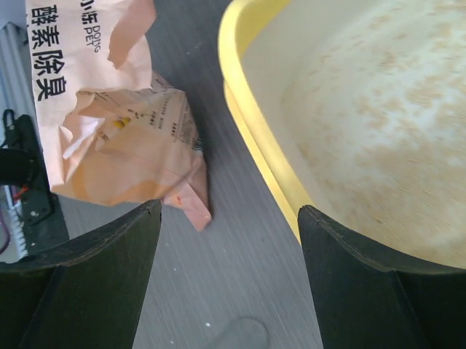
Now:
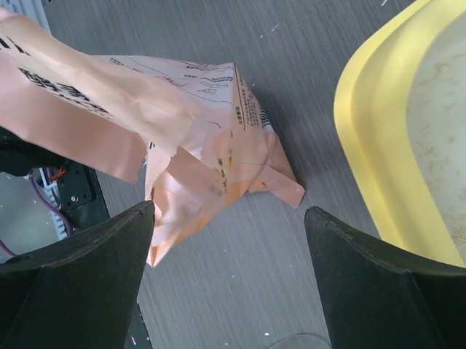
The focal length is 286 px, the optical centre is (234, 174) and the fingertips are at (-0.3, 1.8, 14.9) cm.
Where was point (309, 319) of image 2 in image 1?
[244, 302]
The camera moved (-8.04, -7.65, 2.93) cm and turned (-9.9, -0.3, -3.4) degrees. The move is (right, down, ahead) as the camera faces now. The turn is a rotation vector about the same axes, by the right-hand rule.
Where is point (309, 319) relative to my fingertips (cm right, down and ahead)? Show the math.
In image 1: (244, 302)
Lens distortion: small
Corrected for the turn = (244, 302) rotated by (9.9, 0.3, 3.4) degrees = (239, 247)
Parallax in y = 247 - 319 = -72 px
Pixels from centre = 247 - 174 = 73 px
Depth = (focal length × move down - pixels from centre × move ahead) / parallax = (286 × (-7.65) - 73 × 2.93) / (-72) = (-2187.9 - 213.89) / (-72) = -2401.79 / (-72) = 33.4 cm
Right of the camera ≈ 8.8 cm
Down from the camera ≈ 17.2 cm
Offset = (right, down, depth) - fingertips = (8.8, 17.2, 33.4) - (-0.3, 1.8, 14.9) = (9.1, 15.4, 18.5) cm
Between the fingers? no
